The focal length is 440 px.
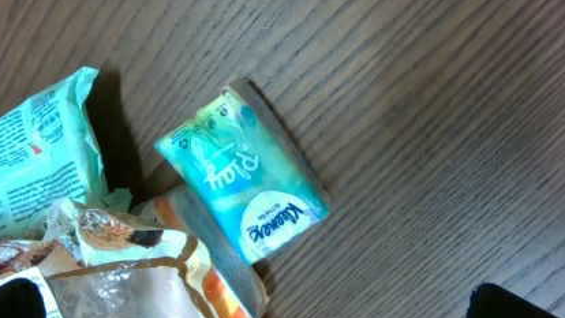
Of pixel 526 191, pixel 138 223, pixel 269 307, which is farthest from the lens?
pixel 269 307

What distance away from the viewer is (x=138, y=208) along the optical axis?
8.72 inches

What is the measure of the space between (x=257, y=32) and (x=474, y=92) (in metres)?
0.105

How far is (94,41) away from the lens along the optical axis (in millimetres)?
225

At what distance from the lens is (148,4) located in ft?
0.713

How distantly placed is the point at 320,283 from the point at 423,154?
0.085m

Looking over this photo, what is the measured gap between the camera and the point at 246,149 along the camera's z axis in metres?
0.195

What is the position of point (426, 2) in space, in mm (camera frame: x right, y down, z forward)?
(65, -71, 200)

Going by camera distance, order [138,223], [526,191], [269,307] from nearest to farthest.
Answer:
[138,223] → [526,191] → [269,307]

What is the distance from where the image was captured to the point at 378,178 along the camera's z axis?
21.9 centimetres

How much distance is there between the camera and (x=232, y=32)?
21.4cm

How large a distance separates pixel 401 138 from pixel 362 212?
4.1cm

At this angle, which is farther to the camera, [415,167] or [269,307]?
[269,307]

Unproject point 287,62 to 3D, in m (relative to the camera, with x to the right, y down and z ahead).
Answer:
(0.002, -0.047, 0.214)

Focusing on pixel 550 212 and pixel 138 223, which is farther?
pixel 550 212

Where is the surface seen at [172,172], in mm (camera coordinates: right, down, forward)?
(-59, 7, 234)

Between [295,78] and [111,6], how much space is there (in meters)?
0.102

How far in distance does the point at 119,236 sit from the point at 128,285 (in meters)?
0.028

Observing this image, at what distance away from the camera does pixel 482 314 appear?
0.304 ft

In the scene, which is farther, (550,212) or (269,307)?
(269,307)

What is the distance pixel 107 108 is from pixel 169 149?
58 mm

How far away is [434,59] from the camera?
20.4 cm

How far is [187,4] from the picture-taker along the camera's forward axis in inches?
8.45
